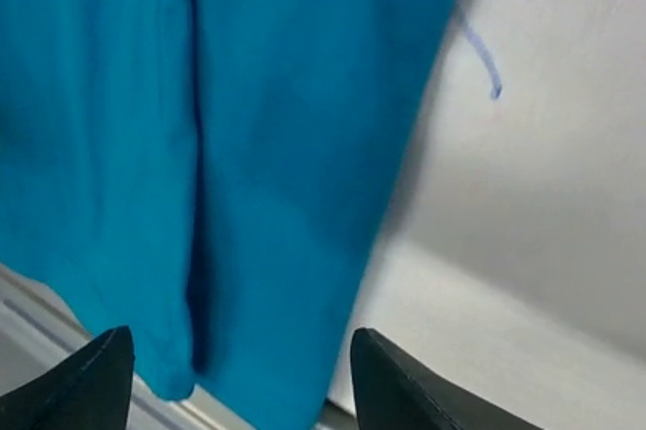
forward TCP travel left to the cloth @ (208, 50): 8 cm
the cloth @ (208, 50) lateral side relative to the gripper: left
